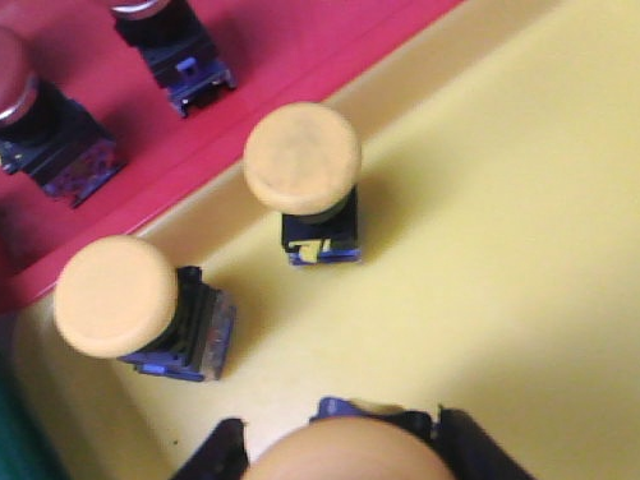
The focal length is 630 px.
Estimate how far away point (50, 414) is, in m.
0.223
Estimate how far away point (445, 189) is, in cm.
27.0
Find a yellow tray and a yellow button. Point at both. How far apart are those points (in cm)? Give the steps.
Yellow tray: pixel (549, 286), depth: about 25.4 cm
Yellow button: pixel (115, 292), depth: about 19.2 cm
Gap in the image plane: about 15.3 cm
Depth gap = 25.4 - 19.2 = 6.2 cm
Total distance = sqrt(gap in the image plane^2 + depth gap^2) = sqrt(15.3^2 + 6.2^2) = 16.5 cm
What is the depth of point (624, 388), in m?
0.240
